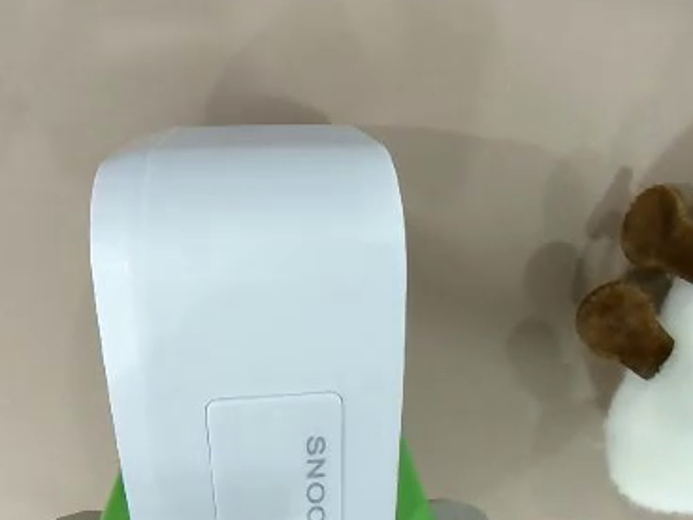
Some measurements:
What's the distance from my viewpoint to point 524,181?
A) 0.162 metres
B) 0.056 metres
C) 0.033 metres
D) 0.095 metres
A)
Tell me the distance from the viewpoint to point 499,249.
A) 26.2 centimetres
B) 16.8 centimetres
B)
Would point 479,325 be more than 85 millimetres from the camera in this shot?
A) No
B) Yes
B)
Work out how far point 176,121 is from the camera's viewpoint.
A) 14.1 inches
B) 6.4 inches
B)
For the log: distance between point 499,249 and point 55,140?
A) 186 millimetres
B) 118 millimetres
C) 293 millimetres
B)
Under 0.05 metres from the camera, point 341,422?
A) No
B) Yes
A)
